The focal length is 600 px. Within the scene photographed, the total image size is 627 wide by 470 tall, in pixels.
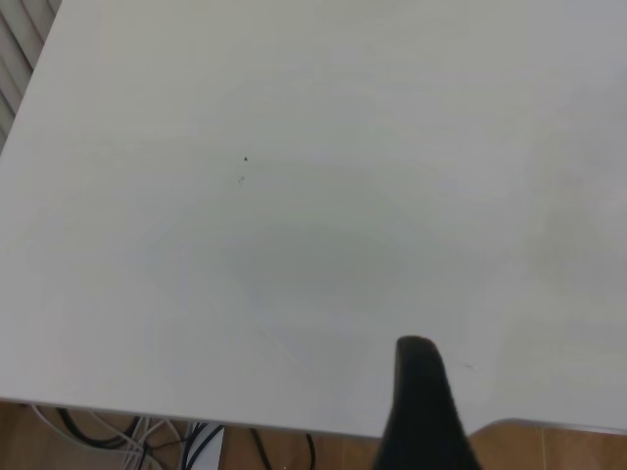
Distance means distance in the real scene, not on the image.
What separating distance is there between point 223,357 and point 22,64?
391mm

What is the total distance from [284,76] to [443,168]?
18.2 cm

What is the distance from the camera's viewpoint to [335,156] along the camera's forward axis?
55.8cm

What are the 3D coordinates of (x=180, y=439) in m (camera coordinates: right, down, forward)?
(-0.282, 0.399, 1.221)

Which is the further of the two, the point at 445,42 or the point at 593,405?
the point at 445,42

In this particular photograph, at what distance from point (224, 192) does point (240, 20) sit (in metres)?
0.205

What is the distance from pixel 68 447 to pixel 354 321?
97.2cm

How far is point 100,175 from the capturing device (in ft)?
1.786

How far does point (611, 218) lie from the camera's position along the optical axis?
53.4cm

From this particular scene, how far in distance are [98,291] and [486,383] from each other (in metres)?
0.321

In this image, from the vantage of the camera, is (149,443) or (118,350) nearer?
(118,350)

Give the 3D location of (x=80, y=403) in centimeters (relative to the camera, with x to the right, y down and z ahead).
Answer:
(-18.1, 12.3, 45.9)

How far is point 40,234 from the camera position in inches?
20.42

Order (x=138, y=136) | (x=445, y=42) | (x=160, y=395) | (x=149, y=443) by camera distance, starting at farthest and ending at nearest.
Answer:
(x=149, y=443)
(x=445, y=42)
(x=138, y=136)
(x=160, y=395)

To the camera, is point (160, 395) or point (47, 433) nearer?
point (160, 395)

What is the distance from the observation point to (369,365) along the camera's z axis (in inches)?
4.38

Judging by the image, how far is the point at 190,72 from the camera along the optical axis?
1.955 ft

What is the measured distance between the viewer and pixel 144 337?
0.481 metres

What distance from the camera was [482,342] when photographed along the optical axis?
1.589 ft

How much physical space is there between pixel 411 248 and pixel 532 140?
16.4 centimetres

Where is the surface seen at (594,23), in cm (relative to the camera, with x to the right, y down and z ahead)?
(28.5, -22.9, 63.1)

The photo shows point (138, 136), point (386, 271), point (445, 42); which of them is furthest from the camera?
point (445, 42)

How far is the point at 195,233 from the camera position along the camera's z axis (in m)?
0.521
